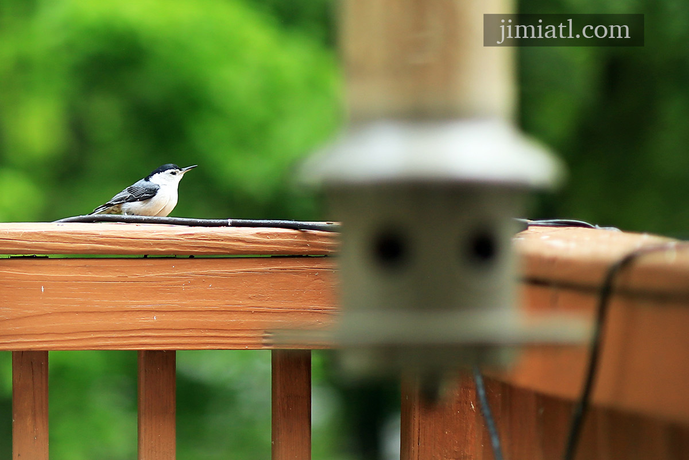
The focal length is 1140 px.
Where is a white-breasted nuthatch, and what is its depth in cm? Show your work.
Location: (147, 194)
Edges: (91, 213), (197, 165)
Apparent span = sqrt((197 - 91)^2 + (213 - 165)^2) = 116 px
True span: about 12.7 cm
Distance from the camera = focal length * true span / apparent span = 1140 * 12.7 / 116 = 124.8 cm
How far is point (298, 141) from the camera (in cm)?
131.6
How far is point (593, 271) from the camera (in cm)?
55.1
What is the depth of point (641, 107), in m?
1.684
